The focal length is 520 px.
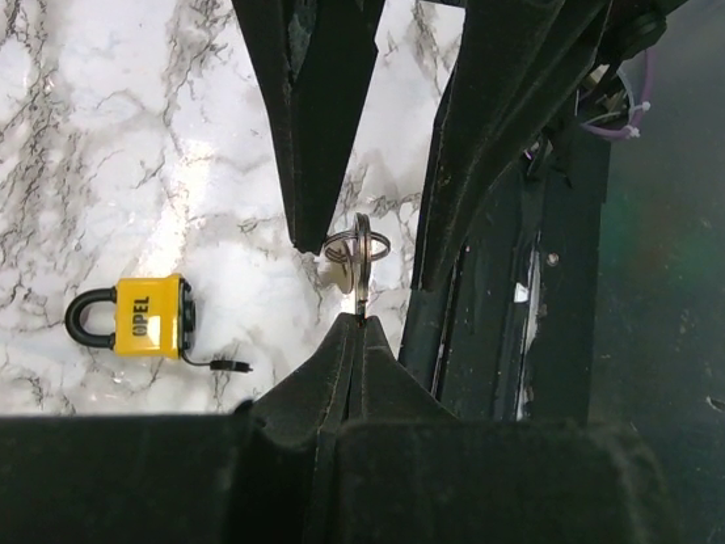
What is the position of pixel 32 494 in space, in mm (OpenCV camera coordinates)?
(-20, 14, 32)

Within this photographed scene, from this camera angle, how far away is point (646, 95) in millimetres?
494

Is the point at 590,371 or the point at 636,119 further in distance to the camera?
the point at 636,119

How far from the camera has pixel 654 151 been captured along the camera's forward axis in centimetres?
48.2

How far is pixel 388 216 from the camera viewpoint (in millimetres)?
381

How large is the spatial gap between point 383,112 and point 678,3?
21.4 centimetres

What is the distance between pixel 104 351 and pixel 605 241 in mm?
391

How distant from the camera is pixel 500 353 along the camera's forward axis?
0.381m

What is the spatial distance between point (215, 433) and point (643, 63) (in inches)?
23.76

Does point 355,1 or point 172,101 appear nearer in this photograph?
point 355,1

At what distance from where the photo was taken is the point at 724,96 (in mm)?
538

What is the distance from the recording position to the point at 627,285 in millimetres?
432

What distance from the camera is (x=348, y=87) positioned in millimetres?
132

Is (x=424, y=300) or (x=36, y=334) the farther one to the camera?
(x=424, y=300)

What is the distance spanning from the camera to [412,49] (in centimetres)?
42.7

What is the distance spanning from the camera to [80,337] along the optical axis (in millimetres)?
290

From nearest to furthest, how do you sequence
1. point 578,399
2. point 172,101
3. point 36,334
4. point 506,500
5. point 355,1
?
point 506,500, point 355,1, point 36,334, point 172,101, point 578,399

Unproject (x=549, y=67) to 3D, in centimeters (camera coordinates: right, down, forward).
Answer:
(4.3, -4.7, 11.6)

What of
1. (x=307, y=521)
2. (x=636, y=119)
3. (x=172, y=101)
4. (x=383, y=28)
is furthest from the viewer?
(x=636, y=119)

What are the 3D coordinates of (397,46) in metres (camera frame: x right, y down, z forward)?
(0.030, -0.188, 0.423)

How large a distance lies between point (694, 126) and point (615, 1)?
243 mm

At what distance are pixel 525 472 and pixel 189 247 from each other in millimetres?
325

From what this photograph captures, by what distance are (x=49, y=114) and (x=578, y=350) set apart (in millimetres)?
409
